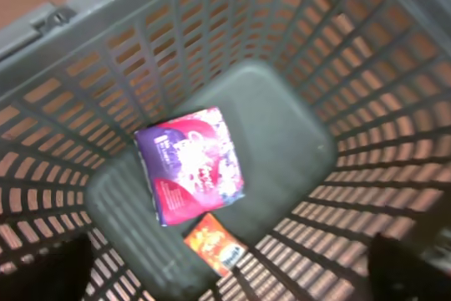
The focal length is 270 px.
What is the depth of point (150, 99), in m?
0.340
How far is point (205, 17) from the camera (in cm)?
28.2
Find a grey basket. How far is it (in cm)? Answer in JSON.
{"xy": [89, 71], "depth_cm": 22.5}
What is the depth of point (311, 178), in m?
0.426
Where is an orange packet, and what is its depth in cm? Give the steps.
Pixel: (210, 241)
Opposite edges: (195, 225), (235, 263)
Apparent size = sqrt((235 - 195)^2 + (263 - 225)^2) = 55 px
Real size ≈ 7.4 cm
Distance from the camera = focal length * real size / apparent size = 270 * 7.4 / 55 = 36.3 cm
